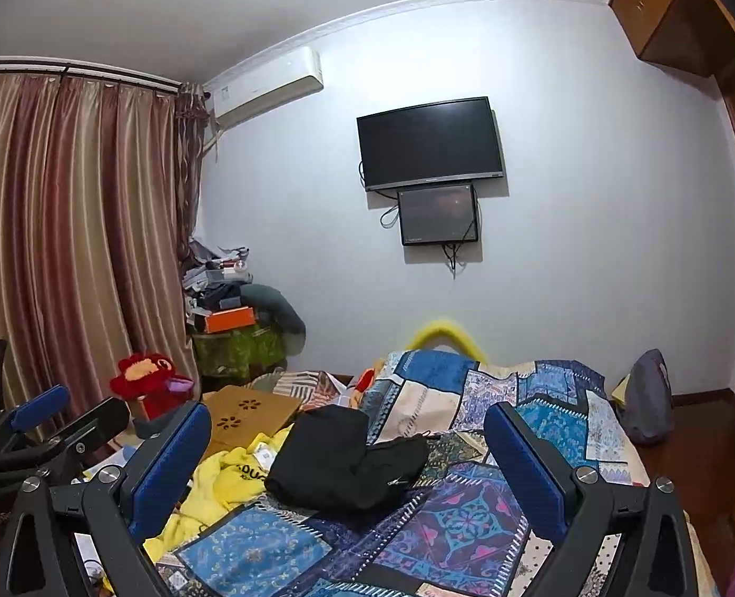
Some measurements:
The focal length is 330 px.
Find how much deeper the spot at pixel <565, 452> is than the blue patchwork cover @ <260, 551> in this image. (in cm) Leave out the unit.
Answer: 19.3
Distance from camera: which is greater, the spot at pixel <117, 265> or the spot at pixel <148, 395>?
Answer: spot at pixel <117, 265>
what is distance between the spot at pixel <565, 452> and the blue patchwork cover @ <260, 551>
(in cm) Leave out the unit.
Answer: 66.1
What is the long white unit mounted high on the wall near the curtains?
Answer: An air conditioner
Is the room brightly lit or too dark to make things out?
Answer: Fairly brightly lit
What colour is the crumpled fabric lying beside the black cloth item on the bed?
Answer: The crumpled fabric is yellow.
